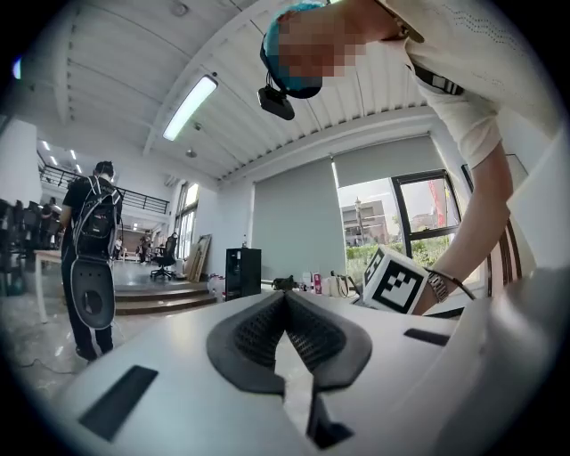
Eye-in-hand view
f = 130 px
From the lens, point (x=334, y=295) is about one hundred fifty-six centimetres away.
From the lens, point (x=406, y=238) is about one hundred forty-five centimetres away.
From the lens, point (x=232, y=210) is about two hundred ninety-seven centimetres away.
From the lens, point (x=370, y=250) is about one hundred seventy-two centimetres away.
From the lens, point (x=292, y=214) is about two hundred thirty-five centimetres away.
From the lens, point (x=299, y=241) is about two hundred twenty centimetres away.
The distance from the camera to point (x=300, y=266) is two hundred twelve centimetres.
